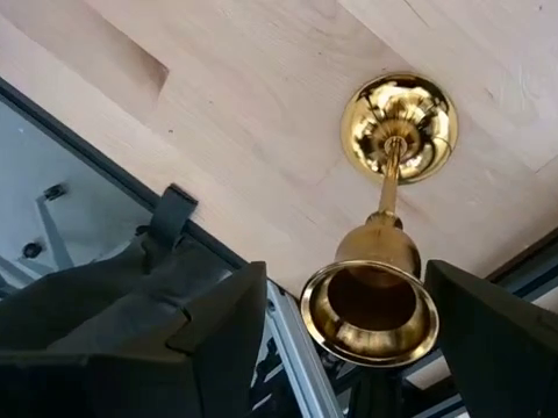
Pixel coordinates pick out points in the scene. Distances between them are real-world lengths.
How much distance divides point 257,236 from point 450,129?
0.514 ft

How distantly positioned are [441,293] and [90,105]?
0.28 meters

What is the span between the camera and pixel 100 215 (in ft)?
4.80

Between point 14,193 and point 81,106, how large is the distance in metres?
1.55

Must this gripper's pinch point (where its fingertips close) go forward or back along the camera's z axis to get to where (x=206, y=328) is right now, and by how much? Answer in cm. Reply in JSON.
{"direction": "back", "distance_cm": 4.1}

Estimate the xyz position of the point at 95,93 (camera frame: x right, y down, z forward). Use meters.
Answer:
(-0.128, -0.081, 0.275)

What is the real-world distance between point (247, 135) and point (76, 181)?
1.36 metres

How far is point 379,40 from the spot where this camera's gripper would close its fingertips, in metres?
0.15

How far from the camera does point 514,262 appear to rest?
232 mm

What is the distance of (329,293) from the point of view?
0.347ft

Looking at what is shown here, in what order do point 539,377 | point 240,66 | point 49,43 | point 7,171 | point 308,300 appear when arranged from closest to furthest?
point 539,377 < point 308,300 < point 240,66 < point 49,43 < point 7,171

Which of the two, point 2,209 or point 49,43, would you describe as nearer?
point 49,43

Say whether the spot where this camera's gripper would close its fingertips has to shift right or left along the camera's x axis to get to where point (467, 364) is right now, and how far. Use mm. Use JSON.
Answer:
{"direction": "right", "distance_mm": 22}

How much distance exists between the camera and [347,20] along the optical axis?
20.1cm

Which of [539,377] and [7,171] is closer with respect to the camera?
[539,377]

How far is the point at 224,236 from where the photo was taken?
302mm

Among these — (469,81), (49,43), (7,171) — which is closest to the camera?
(469,81)

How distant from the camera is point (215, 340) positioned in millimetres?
67

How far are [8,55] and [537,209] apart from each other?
37.1 centimetres

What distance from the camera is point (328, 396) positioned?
0.26 metres

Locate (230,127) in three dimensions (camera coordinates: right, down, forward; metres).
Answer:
(-0.031, -0.054, 0.254)

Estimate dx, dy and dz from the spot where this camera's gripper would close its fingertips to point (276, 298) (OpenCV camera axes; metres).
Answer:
(-0.021, 0.052, 0.194)

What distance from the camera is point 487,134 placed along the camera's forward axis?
0.20m

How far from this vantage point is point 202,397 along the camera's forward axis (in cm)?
6.2

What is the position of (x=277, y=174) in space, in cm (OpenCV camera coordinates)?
(-0.1, -2.4, 26.1)

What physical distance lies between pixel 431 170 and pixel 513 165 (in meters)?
0.05

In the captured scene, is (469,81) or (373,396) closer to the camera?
(469,81)
